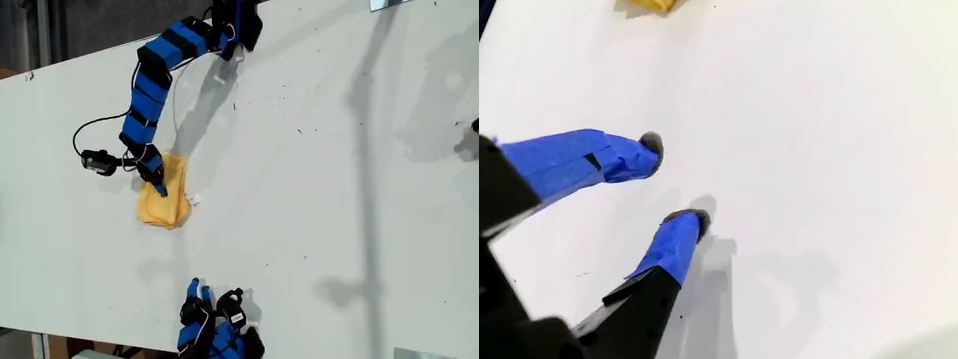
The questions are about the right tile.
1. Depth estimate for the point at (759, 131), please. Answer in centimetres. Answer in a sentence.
The camera is separated from the point at (759, 131) by 17.3 centimetres.
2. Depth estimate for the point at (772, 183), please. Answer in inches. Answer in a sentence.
The distance from the camera to the point at (772, 183) is 6.3 inches.
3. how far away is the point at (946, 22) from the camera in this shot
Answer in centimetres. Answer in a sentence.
The range from the camera to the point at (946, 22) is 13.1 centimetres.
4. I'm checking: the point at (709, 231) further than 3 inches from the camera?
Yep.
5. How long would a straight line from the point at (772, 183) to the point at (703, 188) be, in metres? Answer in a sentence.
Between the point at (772, 183) and the point at (703, 188), the distance is 0.041 metres.
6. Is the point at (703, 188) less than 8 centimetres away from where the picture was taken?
Nope.
